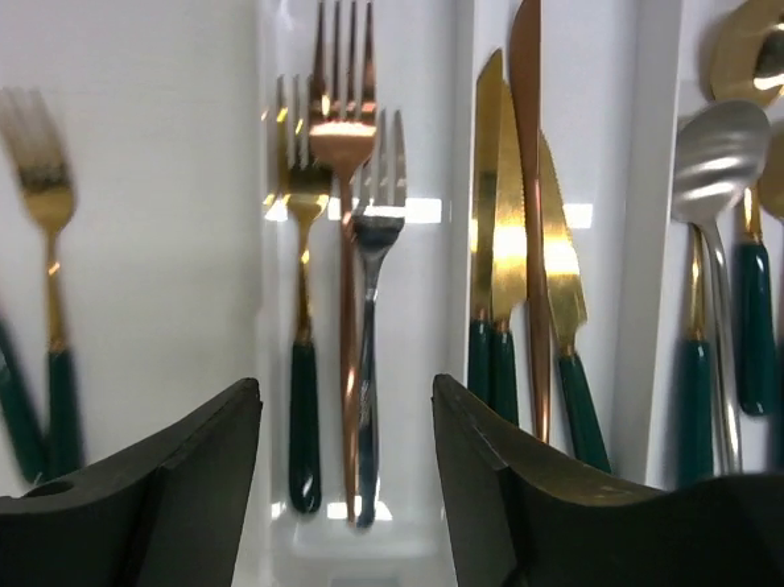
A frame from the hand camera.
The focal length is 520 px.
**Which way should I push the slim copper-rose utensil at pixel column 524, row 71 to get it closer to the gold fork at pixel column 20, row 112: right or left, from the camera's view?**
left

**After a horizontal flip of the picture, which one should I tell a viewer is the leftmost, the slim copper-rose utensil at pixel column 524, row 71 or the gold fork at pixel column 20, row 112?**
the slim copper-rose utensil

